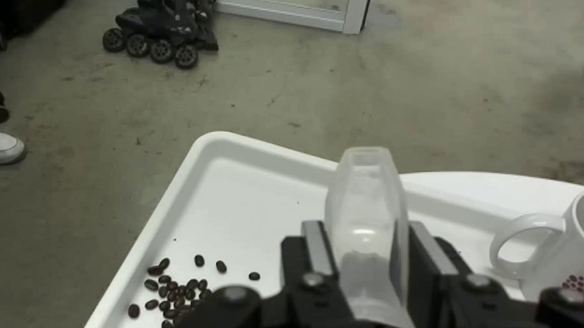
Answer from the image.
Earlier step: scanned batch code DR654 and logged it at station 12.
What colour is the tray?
White

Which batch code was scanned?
The scanned batch code was DR654.

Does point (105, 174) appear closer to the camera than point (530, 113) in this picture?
yes

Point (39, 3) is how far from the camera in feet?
6.7

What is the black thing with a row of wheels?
An inline skate

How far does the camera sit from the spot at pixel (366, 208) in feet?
0.6

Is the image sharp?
No, the image is somewhat soft and low in resolution.

